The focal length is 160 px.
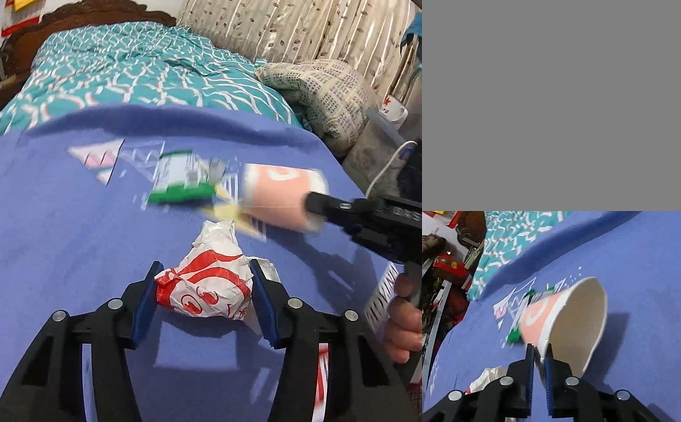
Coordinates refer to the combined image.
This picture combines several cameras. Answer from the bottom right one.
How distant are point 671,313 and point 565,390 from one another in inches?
4.29

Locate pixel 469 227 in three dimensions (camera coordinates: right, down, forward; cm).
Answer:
(-100.5, -110.7, 163.9)

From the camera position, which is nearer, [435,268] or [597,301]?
[597,301]

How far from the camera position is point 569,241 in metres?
0.262

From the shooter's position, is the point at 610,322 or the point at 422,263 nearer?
the point at 610,322

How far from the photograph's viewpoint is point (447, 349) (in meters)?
0.534

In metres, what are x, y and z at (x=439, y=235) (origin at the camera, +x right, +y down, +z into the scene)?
(-1.454, -1.066, 1.591)

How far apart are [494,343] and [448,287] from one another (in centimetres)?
174.8

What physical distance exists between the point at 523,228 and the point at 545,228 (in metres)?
0.311

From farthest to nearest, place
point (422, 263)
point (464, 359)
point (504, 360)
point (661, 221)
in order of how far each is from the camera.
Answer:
point (422, 263) → point (464, 359) → point (504, 360) → point (661, 221)

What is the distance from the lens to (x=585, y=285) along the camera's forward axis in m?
0.122

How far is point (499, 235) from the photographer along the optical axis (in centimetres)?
74.6

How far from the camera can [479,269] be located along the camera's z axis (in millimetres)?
645

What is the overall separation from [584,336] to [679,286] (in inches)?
3.99

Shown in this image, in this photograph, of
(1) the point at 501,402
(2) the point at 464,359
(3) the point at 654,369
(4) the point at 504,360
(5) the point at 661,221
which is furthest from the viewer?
(2) the point at 464,359

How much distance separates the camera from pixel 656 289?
132 mm

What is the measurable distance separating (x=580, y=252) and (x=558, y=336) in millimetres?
180

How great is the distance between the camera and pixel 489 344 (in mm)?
305

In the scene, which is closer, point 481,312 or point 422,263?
point 481,312

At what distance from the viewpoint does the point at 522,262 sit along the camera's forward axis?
32.2 centimetres

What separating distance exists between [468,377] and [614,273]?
13.25 inches

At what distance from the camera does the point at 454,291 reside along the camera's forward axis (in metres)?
1.777

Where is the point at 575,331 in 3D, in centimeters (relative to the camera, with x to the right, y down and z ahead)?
(1.8, 1.1, 12.2)
